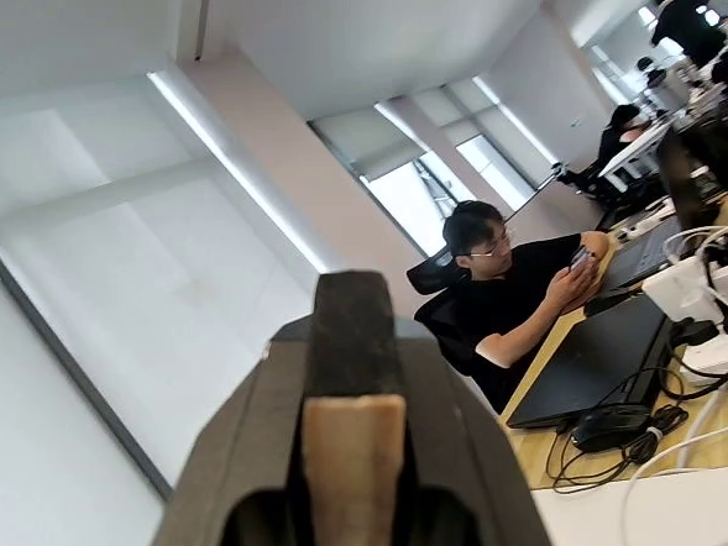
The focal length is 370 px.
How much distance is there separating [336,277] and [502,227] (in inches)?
51.29

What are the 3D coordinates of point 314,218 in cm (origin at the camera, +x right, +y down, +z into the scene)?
(-23.9, -26.3, 181.7)

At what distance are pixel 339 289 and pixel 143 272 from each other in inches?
71.25

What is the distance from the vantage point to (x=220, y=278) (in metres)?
1.77

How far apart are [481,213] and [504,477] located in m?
1.31

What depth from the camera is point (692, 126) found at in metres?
0.86

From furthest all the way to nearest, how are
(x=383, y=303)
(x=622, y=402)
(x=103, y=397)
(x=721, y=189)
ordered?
1. (x=103, y=397)
2. (x=721, y=189)
3. (x=622, y=402)
4. (x=383, y=303)

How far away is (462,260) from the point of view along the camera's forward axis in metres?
1.34

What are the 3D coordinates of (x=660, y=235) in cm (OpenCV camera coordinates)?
(79.8, -9.9, 104.7)

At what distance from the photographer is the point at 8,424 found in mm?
1139

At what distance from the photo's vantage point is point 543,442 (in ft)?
2.05

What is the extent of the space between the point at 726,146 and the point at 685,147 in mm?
83

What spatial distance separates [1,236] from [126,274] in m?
0.46

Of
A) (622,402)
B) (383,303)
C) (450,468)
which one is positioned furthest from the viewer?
(622,402)

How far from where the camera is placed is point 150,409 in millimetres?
1365

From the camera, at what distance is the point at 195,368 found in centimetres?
151.2

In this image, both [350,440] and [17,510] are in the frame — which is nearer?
[350,440]

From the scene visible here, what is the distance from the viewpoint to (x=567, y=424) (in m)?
0.61

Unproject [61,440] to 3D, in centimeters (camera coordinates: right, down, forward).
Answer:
(-100.7, 55.7, 118.3)

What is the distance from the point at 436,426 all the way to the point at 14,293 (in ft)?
5.97

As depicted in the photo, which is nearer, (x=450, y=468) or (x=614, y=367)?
(x=450, y=468)

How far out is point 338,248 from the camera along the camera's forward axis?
70.48 inches
